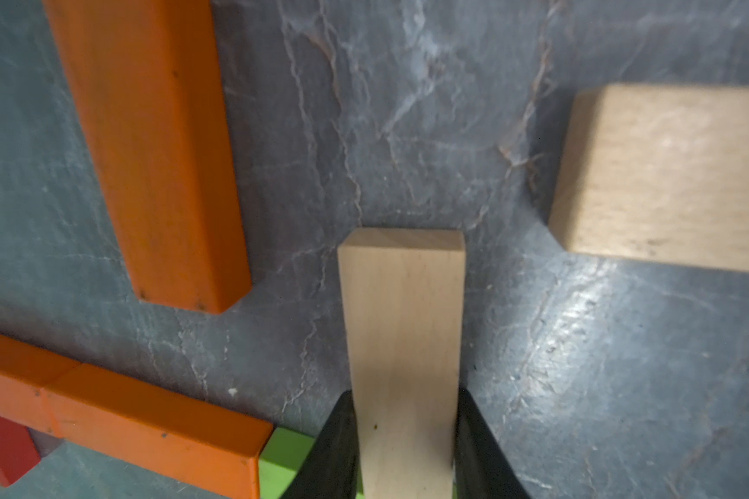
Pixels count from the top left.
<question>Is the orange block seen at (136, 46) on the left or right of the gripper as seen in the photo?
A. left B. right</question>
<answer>A</answer>
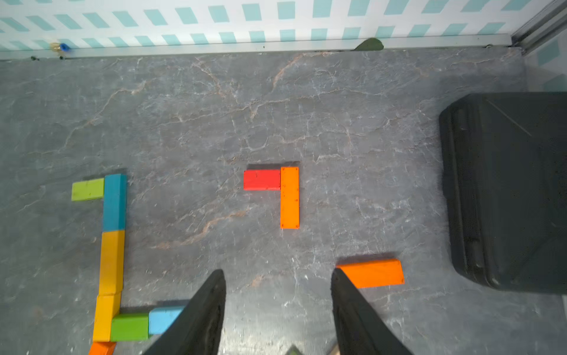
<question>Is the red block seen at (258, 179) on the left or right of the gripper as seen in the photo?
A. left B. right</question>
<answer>A</answer>
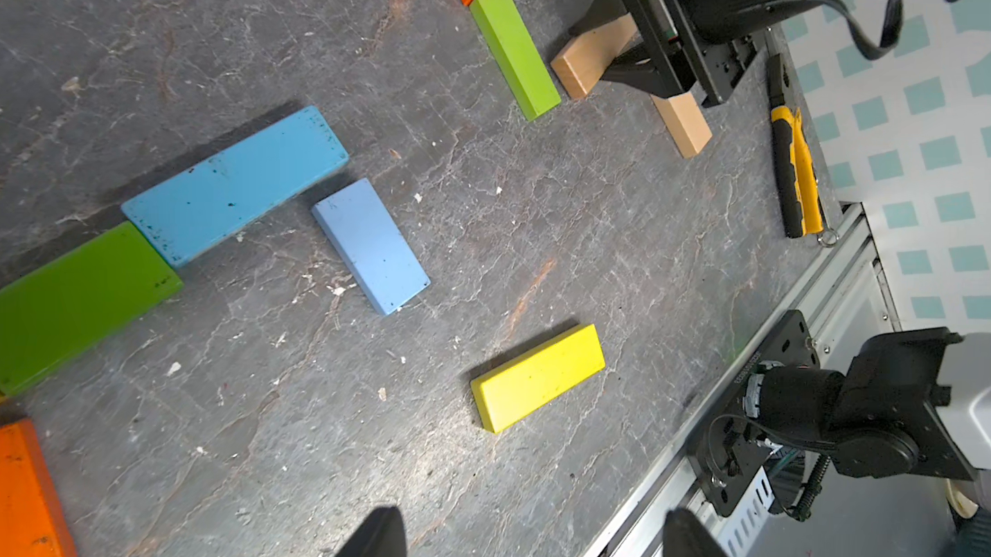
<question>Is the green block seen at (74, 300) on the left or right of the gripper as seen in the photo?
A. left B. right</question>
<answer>A</answer>
